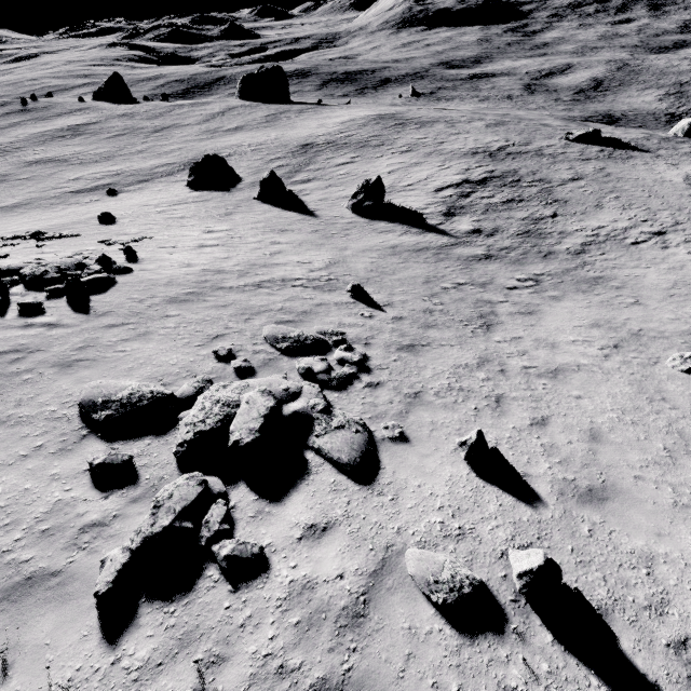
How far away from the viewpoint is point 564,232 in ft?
68.1

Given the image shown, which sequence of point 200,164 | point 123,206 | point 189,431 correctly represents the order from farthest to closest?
point 200,164 > point 123,206 > point 189,431

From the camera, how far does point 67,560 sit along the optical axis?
496 cm

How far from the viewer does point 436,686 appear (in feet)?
13.5

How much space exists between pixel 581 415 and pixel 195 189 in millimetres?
36412

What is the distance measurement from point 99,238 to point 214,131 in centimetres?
4617

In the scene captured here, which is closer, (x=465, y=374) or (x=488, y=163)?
(x=465, y=374)

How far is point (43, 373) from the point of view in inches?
337

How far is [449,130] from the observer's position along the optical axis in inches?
1703

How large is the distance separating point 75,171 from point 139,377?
5237cm

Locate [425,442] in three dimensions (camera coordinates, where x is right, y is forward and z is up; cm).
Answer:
(177, 760, -212)

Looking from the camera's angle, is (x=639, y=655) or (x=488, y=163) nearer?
(x=639, y=655)

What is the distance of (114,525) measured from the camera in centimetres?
543

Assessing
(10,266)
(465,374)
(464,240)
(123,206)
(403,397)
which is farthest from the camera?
(123,206)

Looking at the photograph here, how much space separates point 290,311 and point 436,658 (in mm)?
10159

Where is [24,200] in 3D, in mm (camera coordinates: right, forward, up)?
(-34050, 36625, 15394)

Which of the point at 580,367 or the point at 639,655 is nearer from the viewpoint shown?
the point at 639,655

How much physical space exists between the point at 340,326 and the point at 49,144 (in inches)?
3039

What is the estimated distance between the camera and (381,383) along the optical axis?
30.5ft

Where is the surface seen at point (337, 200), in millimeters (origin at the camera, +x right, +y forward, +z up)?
(-634, 27047, 11368)

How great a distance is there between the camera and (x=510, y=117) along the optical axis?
53.1 metres

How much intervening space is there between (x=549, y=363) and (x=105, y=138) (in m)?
76.9

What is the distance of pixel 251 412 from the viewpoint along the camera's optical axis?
23.7 ft
